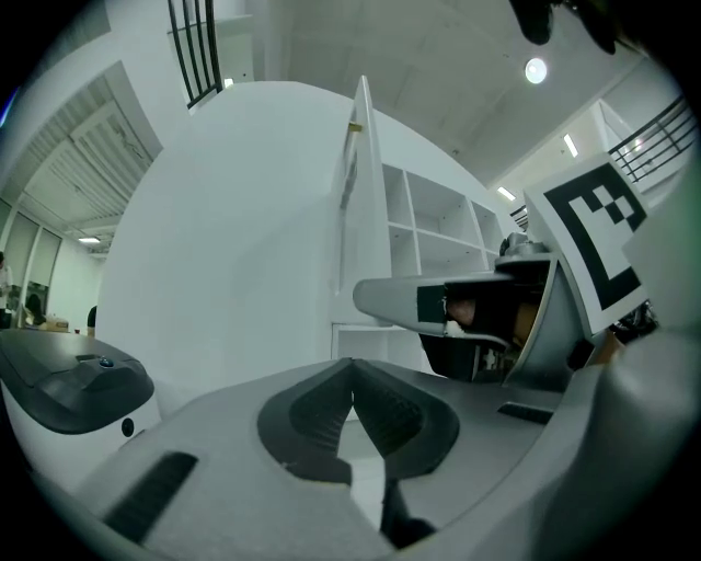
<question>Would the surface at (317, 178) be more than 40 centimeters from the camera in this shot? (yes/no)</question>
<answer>Yes.</answer>
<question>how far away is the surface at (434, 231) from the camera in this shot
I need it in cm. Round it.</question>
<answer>I'd say 92 centimeters.</answer>
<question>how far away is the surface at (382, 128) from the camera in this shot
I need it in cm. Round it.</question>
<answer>Close to 114 centimeters.</answer>
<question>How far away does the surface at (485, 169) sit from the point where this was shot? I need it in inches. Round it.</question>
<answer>Its depth is about 125 inches.</answer>
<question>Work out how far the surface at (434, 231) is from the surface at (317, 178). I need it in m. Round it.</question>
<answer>Roughly 0.75 meters in a straight line.</answer>
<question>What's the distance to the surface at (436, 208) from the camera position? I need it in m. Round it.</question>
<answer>Close to 0.86 meters.</answer>
